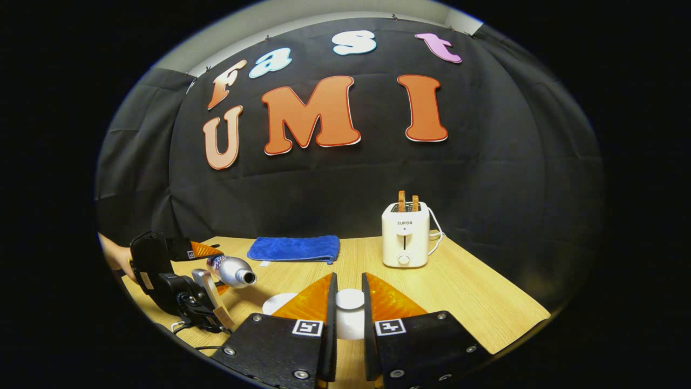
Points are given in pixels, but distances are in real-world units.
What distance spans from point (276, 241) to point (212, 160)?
54.2 cm

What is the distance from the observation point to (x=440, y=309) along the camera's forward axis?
0.205 m

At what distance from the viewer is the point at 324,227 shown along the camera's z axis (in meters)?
0.628

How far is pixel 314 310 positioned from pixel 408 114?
59.2 centimetres

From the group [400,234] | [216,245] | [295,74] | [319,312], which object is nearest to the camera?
[319,312]

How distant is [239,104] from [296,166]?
0.457 m

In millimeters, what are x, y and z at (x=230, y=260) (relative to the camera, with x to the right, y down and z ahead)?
(-176, 104, 202)

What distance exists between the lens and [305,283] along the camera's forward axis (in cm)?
35.7

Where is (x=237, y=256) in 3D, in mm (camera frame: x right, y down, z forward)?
(-401, 235, 507)

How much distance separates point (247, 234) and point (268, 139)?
479 millimetres

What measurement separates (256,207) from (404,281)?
2.013 ft

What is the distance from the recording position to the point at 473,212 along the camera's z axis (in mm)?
507

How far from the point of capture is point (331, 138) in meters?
0.536

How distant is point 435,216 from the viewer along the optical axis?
0.556m

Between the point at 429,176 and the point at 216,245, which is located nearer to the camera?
the point at 429,176

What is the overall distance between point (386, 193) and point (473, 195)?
323 mm

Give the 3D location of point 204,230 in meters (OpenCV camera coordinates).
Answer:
(-0.815, 0.203, 0.719)

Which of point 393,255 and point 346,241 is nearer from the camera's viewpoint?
point 393,255

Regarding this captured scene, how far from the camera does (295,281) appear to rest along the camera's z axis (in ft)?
1.205

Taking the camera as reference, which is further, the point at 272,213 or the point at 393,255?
the point at 272,213

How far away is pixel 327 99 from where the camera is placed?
19.61 inches

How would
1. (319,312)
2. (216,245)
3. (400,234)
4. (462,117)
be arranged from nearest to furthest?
(319,312), (400,234), (462,117), (216,245)

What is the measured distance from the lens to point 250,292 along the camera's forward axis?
0.301m
